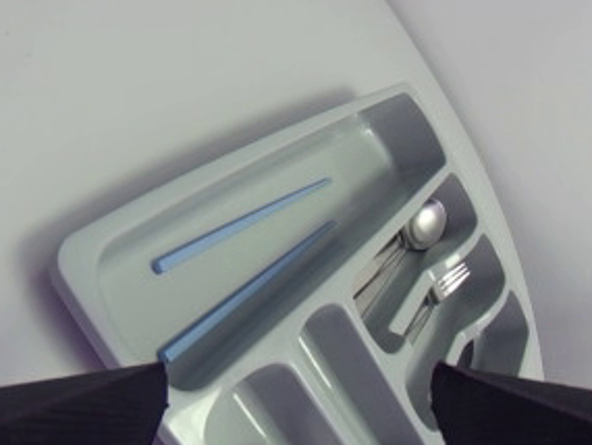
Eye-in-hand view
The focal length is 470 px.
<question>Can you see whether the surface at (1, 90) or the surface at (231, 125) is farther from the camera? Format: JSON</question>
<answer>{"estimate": "surface at (231, 125)"}</answer>
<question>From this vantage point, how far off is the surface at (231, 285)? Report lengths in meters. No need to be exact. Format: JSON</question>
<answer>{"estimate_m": 0.26}</answer>
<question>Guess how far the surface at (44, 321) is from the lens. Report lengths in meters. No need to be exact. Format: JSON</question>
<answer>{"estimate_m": 0.18}</answer>
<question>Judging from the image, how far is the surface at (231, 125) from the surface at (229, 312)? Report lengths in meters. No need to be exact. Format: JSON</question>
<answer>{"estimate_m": 0.13}</answer>
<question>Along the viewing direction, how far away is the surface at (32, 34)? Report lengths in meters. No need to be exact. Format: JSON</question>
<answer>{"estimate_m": 0.22}</answer>
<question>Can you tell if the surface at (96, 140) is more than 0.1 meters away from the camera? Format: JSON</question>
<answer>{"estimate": true}</answer>
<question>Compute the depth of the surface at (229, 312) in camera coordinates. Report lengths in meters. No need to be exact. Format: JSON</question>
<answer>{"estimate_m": 0.25}</answer>
